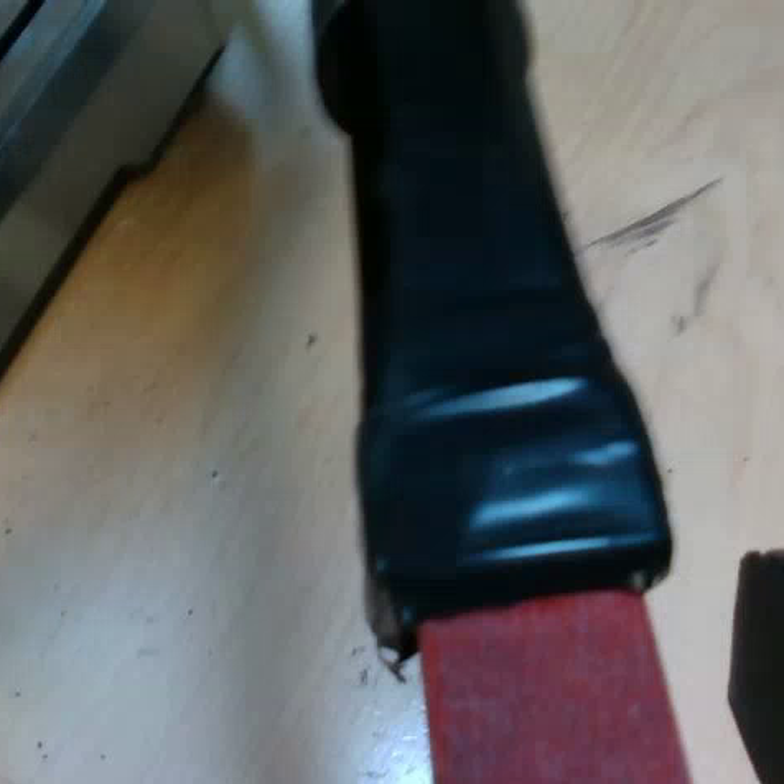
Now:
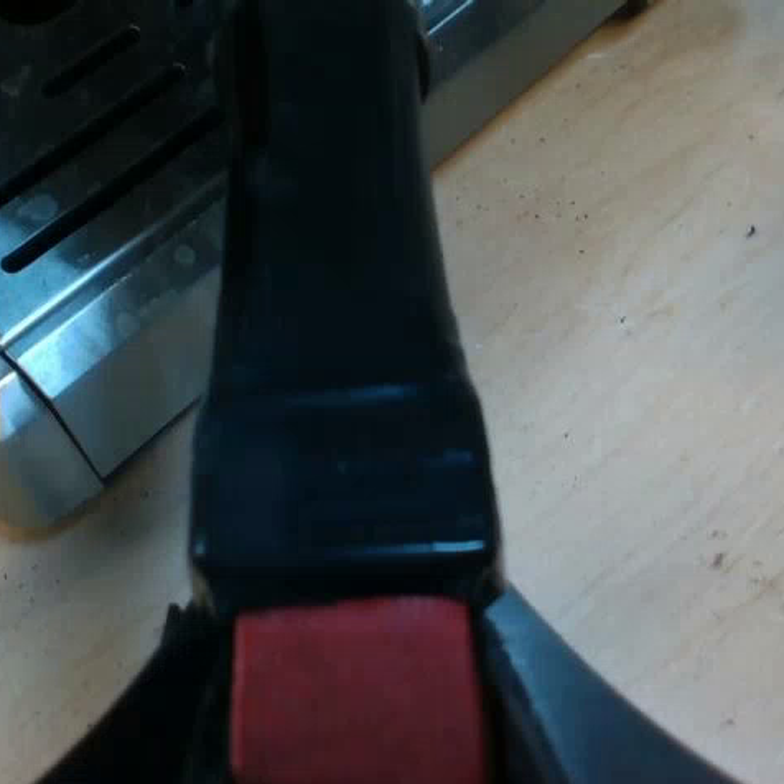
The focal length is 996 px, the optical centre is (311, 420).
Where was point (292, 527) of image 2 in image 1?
moved
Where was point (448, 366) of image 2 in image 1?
moved
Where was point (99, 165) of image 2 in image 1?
out of view
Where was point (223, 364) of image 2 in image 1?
moved
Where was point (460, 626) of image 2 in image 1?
on the gripper
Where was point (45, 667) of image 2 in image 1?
out of view
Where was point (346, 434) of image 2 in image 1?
moved
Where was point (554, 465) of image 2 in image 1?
[185, 648]
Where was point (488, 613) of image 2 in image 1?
on the gripper
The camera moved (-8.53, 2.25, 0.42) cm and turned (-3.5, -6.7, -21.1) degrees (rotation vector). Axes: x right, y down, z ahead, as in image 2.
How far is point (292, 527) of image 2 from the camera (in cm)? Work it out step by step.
In image 1: it moved, so can't triangulate
Depth ≈ 8.4 cm
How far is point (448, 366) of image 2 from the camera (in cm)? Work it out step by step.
In image 1: it moved, so can't triangulate
Depth ≈ 9.2 cm
